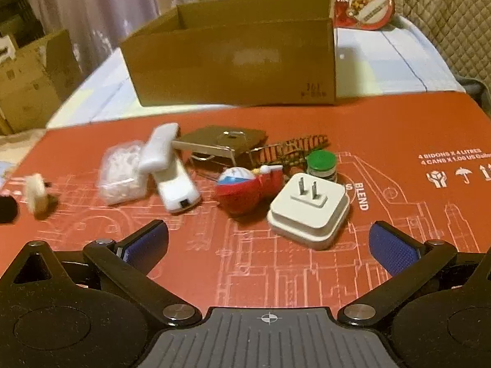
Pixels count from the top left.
* **the white plug adapter located at (x=309, y=210) measured width:** 63 millimeters
